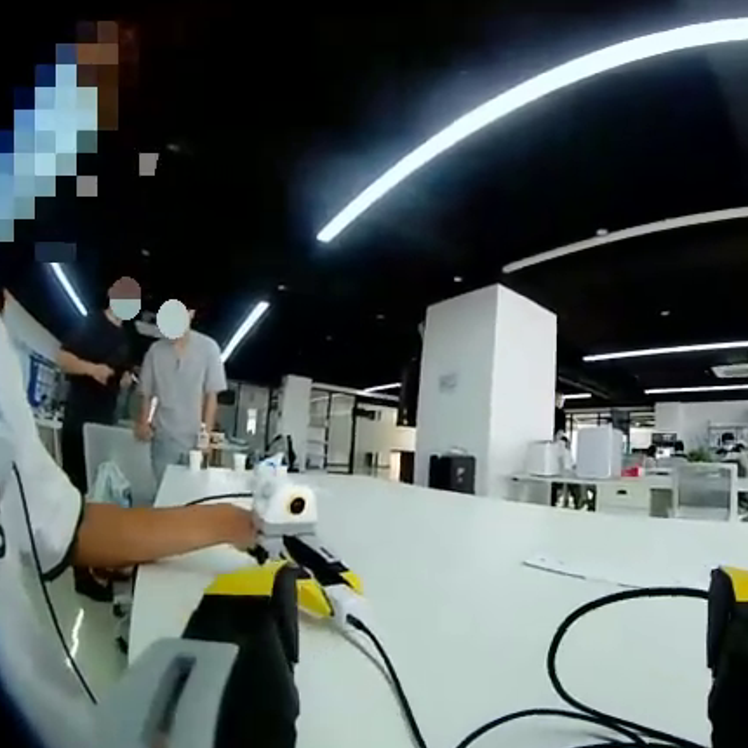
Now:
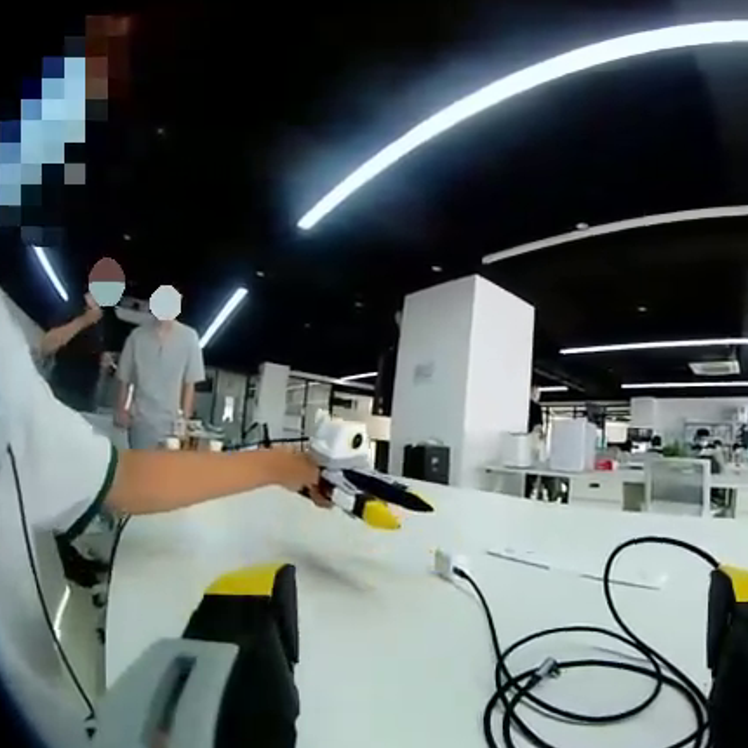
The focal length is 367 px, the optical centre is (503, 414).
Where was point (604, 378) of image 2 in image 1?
[629, 384]
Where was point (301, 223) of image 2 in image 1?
[321, 236]
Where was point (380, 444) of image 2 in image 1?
[405, 455]
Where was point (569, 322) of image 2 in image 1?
[591, 329]
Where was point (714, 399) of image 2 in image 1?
[737, 402]
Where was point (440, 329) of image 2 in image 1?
[464, 339]
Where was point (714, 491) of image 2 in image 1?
[740, 495]
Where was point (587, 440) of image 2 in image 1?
[613, 447]
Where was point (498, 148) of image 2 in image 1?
[514, 156]
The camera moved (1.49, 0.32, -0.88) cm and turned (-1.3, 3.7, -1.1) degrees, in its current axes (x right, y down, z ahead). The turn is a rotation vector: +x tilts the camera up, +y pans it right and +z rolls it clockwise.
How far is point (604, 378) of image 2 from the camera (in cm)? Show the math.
Same point in image 1: (629, 384)
Lens distortion: small
Corrected for the turn = (629, 384) rotated by (1.3, -3.7, 1.1) degrees = (604, 378)
Disparity in x = 604 − 604 = 0 px, too small to triangulate
Depth by eye ≈ 530.4 cm
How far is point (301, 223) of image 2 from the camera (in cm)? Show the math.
Same point in image 1: (321, 236)
Lens distortion: too large to triangulate
Depth by eye ≈ 233.5 cm
